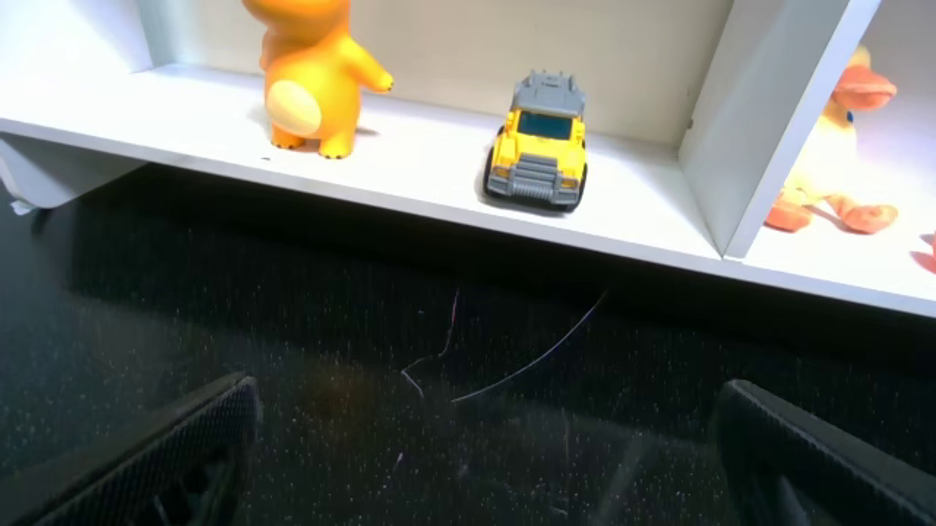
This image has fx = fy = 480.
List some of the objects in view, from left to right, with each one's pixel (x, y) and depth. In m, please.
1. orange dinosaur toy: [315, 70]; 0.304 m
2. white shelf: [413, 158]; 0.356 m
3. yellow toy truck: [538, 155]; 0.281 m
4. yellow plush duck: [828, 158]; 0.314 m
5. white shelf: [894, 268]; 0.300 m

